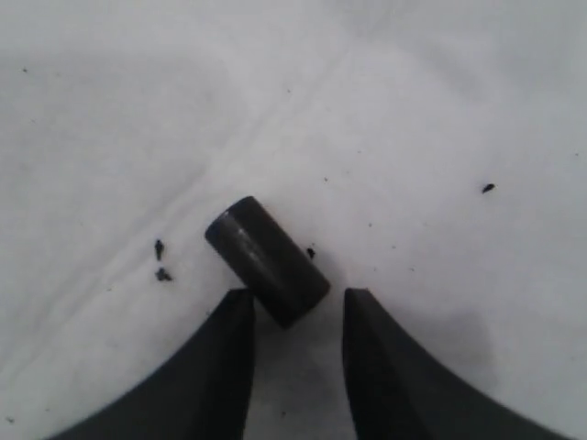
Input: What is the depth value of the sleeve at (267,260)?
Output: 11.6 cm
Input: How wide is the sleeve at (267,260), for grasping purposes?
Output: 1.7 cm
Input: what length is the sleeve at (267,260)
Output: 3.4 cm
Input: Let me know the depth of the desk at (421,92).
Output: 15.5 cm
